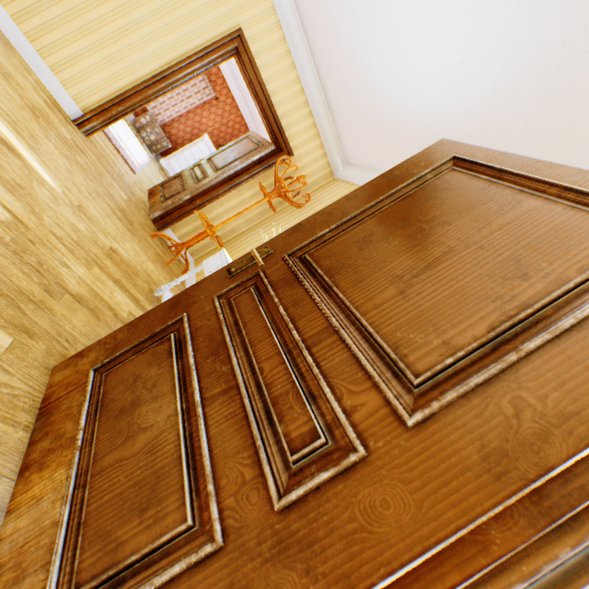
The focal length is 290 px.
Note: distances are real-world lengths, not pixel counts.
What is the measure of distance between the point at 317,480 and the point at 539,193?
1178mm

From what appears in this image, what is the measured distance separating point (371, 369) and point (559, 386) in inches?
15.7

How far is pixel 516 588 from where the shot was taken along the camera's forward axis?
53cm

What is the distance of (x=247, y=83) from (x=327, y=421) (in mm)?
4817

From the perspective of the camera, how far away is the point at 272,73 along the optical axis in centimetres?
414

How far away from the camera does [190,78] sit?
3.91m

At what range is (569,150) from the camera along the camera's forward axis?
6.26ft

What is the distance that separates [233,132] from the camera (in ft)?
30.5

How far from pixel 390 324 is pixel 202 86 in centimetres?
1010

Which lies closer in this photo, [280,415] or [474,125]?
[280,415]

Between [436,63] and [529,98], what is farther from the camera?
[436,63]

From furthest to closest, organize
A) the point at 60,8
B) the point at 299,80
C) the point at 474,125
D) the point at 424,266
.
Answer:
the point at 299,80, the point at 60,8, the point at 474,125, the point at 424,266

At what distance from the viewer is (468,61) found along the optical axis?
2180mm

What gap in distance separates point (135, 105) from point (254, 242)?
230 centimetres

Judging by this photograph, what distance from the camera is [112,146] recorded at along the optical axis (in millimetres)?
4855

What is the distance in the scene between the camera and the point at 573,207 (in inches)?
36.3

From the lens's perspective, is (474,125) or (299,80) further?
(299,80)

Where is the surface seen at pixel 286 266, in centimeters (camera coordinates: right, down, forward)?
(-3, -12, 128)

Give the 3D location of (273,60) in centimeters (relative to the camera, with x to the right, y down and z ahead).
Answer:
(-29, -324, 407)

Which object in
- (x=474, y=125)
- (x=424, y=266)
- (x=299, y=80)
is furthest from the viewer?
(x=299, y=80)

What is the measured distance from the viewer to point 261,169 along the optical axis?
4.66 m

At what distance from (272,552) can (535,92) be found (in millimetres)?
2765

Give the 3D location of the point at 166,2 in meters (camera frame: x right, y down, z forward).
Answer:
(-1.52, -3.46, 3.49)
